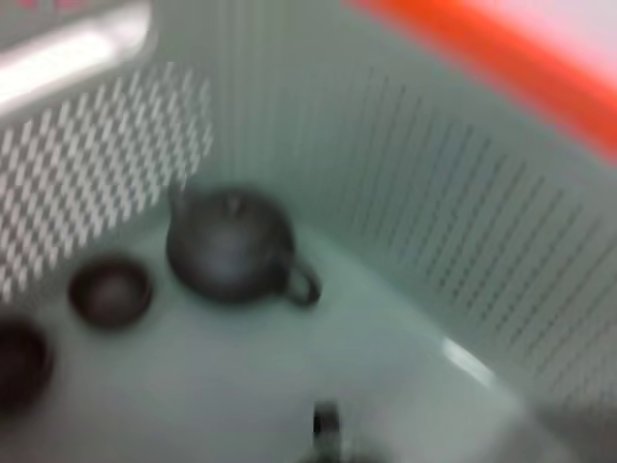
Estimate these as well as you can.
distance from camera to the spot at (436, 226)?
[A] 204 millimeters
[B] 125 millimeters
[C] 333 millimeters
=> [C]
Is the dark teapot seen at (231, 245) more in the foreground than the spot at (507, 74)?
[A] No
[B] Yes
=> [A]
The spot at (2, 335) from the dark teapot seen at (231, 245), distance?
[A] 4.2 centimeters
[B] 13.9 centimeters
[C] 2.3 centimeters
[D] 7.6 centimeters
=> [B]
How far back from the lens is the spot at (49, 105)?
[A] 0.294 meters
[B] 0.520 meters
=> [A]
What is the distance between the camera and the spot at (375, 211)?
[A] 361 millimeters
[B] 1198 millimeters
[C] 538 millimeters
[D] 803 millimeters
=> [A]
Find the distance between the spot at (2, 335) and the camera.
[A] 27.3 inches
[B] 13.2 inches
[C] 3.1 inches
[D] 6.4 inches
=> [B]
